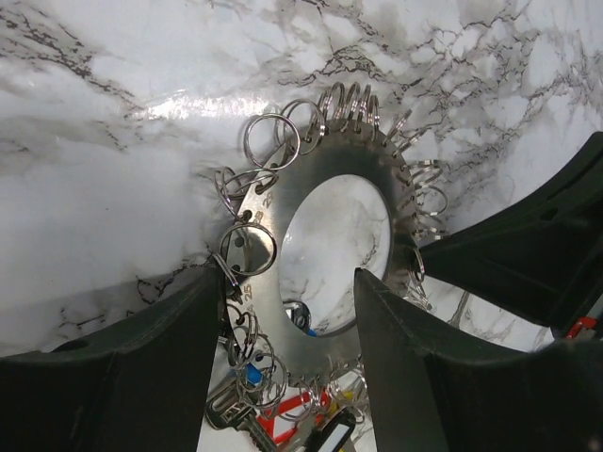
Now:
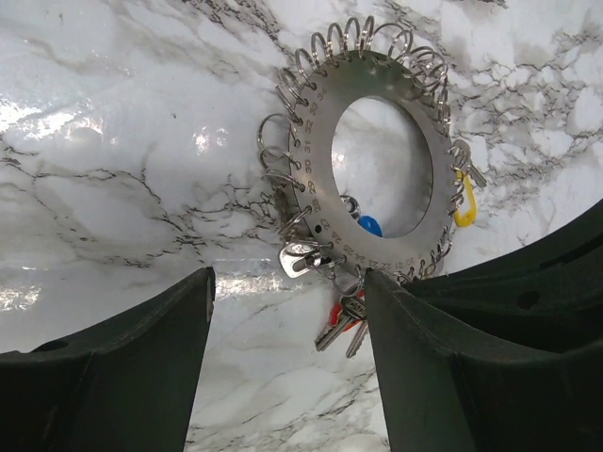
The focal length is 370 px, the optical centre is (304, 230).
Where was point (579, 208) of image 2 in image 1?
[537, 175]
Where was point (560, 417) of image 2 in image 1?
on the gripper
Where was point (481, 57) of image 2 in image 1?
[420, 26]
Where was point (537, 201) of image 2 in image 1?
[496, 184]
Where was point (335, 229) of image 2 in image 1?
moved
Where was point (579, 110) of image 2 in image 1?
[534, 65]
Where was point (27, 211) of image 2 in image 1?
out of view
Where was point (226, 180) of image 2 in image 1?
[59, 319]
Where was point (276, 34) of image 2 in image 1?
[86, 66]
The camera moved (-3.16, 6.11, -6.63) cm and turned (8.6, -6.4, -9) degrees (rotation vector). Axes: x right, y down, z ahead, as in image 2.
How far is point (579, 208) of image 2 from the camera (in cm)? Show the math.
In image 1: (537, 175)
Lens distortion: small
With the camera's turn undone = (537, 175) rotated by (-8.6, 6.4, 9) degrees = (600, 272)
Shift in y = 272 - 208 = 64 px
Pixels from centre = 272 - 230 = 42 px
Depth = (focal length * move down - pixels from centre * move ahead) / shift = (370 * 6.11 - 42 * (-6.63)) / 64 = (2260.7 - (-278.46)) / 64 = 2539.16 / 64 = 39.7 cm
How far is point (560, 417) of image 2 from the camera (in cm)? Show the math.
In image 1: it moves with the camera, so can't triangulate
Estimated depth: about 4.2 cm
